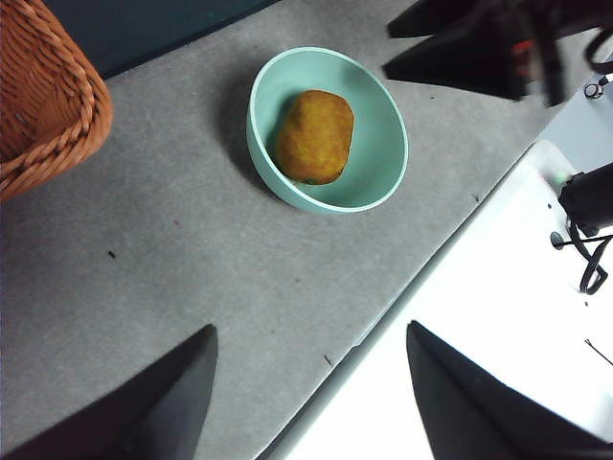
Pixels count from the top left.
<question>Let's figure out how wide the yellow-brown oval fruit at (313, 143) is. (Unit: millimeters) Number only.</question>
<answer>51</answer>
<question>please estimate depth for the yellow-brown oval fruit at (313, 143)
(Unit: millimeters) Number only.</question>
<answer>300</answer>
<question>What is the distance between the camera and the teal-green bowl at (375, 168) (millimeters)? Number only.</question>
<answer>330</answer>
